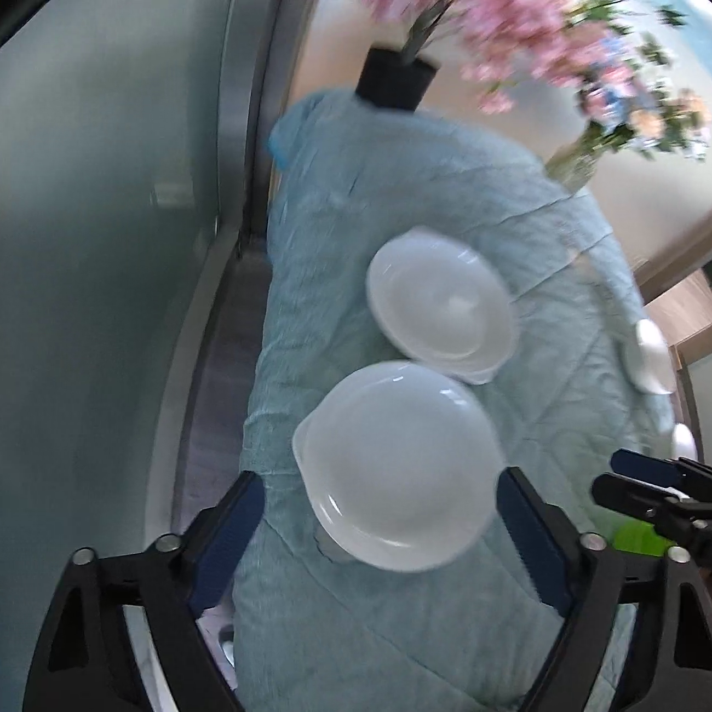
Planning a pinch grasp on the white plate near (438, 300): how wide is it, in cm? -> It measures about 14.8 cm.
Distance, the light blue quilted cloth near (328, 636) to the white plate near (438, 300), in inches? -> My estimate is 10.6 in.
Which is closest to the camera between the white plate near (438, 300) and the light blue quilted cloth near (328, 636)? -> That would be the light blue quilted cloth.
